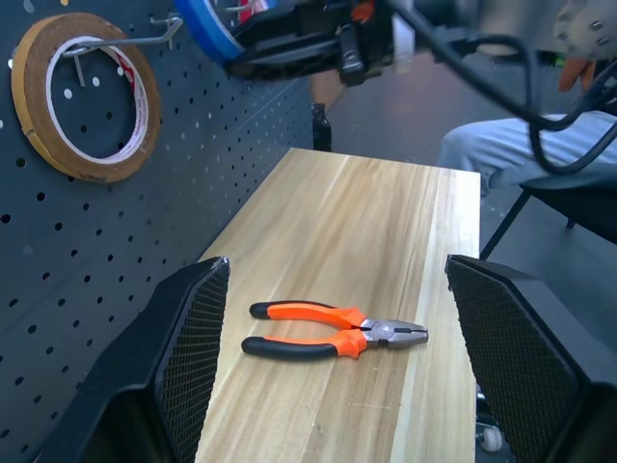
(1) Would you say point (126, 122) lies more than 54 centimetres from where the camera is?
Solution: No
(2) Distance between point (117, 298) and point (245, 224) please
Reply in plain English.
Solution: Taking depth into account, point (117, 298) and point (245, 224) are 18.4 centimetres apart.
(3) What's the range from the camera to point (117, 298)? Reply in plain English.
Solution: Point (117, 298) is at a depth of 31.0 centimetres.
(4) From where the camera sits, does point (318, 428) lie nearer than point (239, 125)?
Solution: Yes
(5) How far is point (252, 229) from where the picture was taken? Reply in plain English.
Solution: The z-distance from the camera to point (252, 229) is 45.5 centimetres.
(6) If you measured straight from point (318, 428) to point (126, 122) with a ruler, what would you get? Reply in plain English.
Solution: Point (318, 428) and point (126, 122) are 26.0 centimetres apart.
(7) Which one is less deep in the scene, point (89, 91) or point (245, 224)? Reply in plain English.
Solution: Of point (245, 224) and point (89, 91), the one nearer the lens is point (89, 91).
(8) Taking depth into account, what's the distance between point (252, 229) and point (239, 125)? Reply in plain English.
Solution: The distance of point (252, 229) from point (239, 125) is about 12.0 centimetres.
